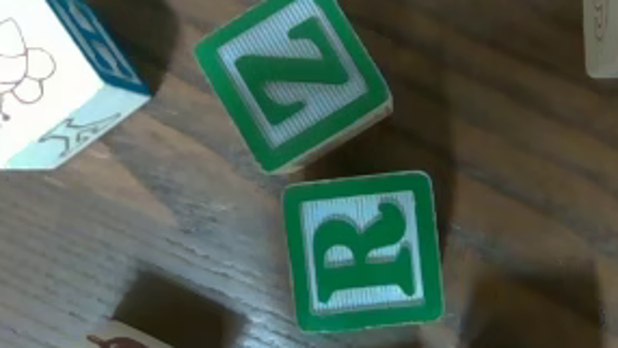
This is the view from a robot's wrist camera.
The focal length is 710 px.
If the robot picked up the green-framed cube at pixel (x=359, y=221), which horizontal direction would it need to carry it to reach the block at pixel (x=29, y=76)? Left.
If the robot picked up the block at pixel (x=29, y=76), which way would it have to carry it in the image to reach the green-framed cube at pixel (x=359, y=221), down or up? Down.
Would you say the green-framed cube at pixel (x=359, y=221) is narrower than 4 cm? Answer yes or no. Yes.
